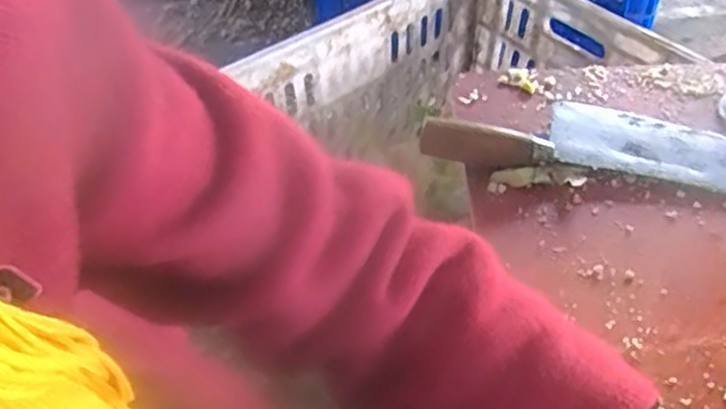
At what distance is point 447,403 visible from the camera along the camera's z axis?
286 millimetres

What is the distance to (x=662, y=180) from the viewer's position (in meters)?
0.482

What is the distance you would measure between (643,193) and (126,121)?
0.377m

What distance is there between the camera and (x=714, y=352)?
0.378m

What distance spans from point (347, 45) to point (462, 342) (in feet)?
1.801

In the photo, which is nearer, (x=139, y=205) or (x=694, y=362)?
(x=139, y=205)

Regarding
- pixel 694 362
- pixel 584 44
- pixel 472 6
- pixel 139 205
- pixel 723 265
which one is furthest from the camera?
pixel 472 6

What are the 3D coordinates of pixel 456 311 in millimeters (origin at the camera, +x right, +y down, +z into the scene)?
(41, 46, 286)

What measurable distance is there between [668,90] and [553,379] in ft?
1.309

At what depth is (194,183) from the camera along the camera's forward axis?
24.7 cm

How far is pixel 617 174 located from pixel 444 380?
273 millimetres

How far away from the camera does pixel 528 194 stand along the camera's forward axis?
0.482 m

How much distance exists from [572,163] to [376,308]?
0.881ft

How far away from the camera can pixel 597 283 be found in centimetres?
41.9

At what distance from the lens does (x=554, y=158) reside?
0.497 m

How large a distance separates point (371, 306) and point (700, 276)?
0.829ft

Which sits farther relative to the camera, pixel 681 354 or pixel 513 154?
pixel 513 154

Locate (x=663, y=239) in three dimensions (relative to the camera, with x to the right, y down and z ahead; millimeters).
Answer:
(206, 24, 446)

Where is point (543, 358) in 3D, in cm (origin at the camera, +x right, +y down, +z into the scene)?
(7.4, 6.2, 26.8)

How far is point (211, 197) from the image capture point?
25.2cm

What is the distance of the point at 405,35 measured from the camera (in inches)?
32.76

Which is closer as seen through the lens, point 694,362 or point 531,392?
point 531,392

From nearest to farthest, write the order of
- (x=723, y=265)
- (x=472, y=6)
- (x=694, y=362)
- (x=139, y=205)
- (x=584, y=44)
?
(x=139, y=205) < (x=694, y=362) < (x=723, y=265) < (x=584, y=44) < (x=472, y=6)
